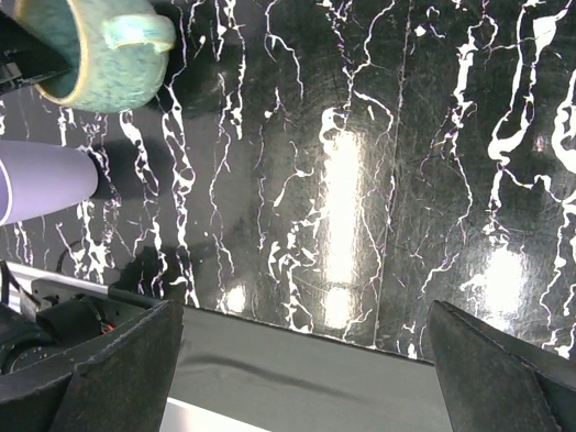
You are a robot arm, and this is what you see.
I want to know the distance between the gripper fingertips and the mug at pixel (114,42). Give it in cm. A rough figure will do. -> 29
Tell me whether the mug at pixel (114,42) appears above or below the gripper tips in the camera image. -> above
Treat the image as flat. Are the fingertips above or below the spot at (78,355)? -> above
